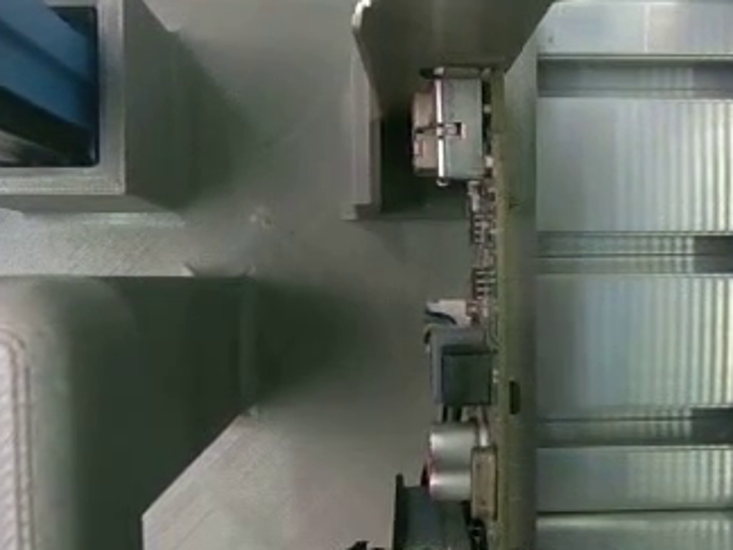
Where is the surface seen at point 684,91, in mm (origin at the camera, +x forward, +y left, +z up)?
(201, -72, 41)

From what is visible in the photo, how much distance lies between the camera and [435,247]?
196mm

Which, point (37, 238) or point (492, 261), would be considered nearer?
point (492, 261)

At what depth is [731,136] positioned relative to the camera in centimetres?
20.0

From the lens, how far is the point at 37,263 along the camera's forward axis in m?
0.20

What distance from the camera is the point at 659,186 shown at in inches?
7.90

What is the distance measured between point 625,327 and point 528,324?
0.02m

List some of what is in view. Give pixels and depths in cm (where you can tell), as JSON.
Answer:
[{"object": "gpu", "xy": [510, 302]}, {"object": "tray", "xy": [247, 211], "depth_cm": 19.6}]

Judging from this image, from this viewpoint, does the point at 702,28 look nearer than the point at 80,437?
No

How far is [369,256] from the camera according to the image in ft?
0.64

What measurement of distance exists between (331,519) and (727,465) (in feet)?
0.30

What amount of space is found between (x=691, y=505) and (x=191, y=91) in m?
0.15

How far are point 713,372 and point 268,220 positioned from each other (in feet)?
0.35

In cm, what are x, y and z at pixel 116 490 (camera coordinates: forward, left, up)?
(6.5, 1.8, -1.6)

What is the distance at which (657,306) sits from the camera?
20.1 centimetres

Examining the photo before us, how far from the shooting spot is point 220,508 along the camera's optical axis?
0.645ft

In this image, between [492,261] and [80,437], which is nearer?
[80,437]

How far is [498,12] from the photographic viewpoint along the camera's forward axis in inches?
3.34
